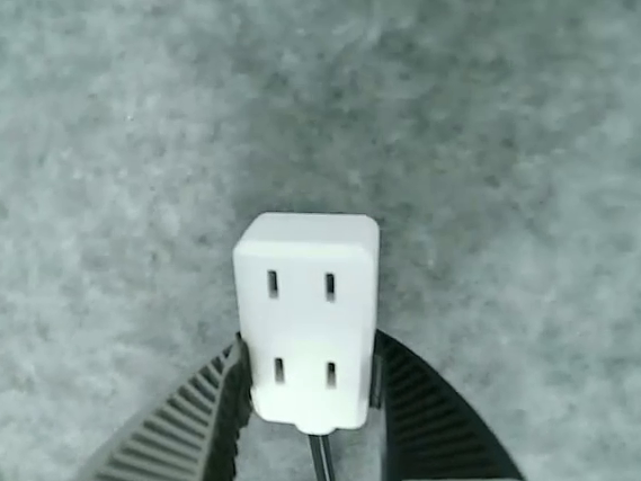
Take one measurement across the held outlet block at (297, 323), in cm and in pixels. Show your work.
Actual size ≈ 3.0 cm
Edges: (239, 322), (376, 325)
Size in the image = √((376 - 239)² + (325 - 322)²) = 137 px
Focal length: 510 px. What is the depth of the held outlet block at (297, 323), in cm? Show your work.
Depth = focal length · actual size / size in the image = 510 · 3.0 / 137 = 11.2 cm
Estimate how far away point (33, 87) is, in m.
0.117
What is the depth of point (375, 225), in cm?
11.3
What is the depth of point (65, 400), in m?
0.161
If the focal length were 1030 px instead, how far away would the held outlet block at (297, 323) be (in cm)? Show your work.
Depth = focal length · actual size / size in the image = 1030 · 3.0 / 137 = 22.6 cm
